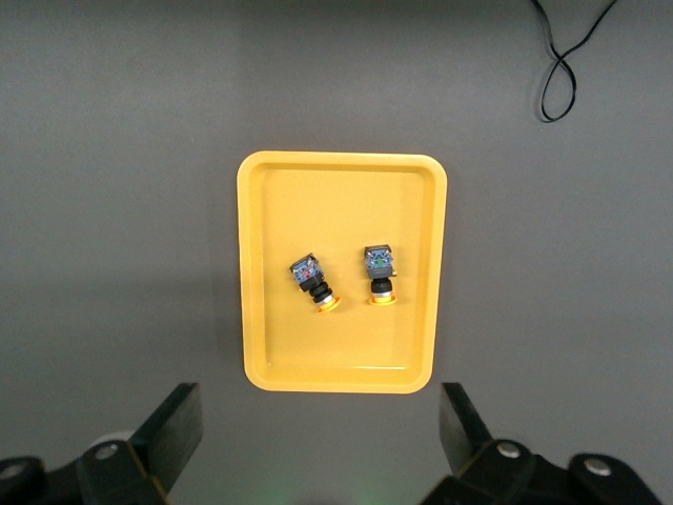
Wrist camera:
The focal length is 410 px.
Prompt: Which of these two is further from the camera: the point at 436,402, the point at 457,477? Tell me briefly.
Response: My answer is the point at 436,402.

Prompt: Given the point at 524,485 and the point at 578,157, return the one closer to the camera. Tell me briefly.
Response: I'd say the point at 524,485.

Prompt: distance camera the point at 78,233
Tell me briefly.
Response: 56.2 centimetres from the camera.

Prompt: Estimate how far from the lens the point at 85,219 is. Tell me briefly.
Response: 55.7 centimetres from the camera.

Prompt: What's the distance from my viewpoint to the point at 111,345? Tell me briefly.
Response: 60.1 centimetres from the camera.

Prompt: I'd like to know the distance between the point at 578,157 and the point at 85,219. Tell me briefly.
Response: Roughly 67.0 centimetres in a straight line.

